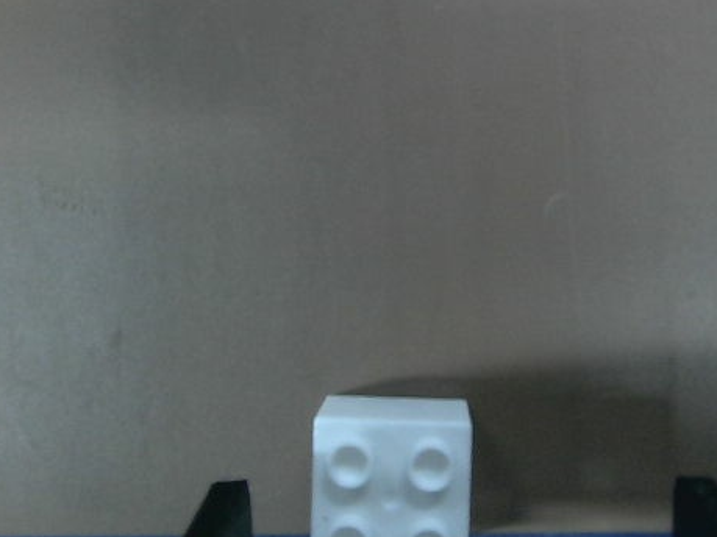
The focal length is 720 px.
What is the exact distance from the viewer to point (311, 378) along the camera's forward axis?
168 millimetres

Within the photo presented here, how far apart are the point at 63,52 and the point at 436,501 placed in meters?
0.13

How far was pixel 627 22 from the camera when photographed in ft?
0.51

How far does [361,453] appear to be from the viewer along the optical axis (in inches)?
5.88

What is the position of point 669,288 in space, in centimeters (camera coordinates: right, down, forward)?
(6.9, 0.4, 15.8)

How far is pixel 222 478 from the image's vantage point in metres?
0.17

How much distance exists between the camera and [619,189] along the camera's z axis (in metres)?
0.16

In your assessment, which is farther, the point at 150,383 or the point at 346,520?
the point at 150,383

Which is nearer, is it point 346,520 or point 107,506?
point 346,520

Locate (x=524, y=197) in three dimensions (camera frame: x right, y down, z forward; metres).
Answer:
(0.037, -0.016, 0.160)

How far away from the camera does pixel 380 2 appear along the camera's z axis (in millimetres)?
160

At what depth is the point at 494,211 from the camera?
16.1 centimetres

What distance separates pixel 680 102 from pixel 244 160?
3.87 inches

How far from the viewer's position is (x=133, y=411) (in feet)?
0.57

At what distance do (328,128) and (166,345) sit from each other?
0.06m

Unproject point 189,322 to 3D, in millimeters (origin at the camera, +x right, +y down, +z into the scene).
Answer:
(-38, 12, 170)

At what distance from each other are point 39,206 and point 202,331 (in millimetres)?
47

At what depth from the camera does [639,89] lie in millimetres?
155

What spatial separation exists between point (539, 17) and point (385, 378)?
0.09m
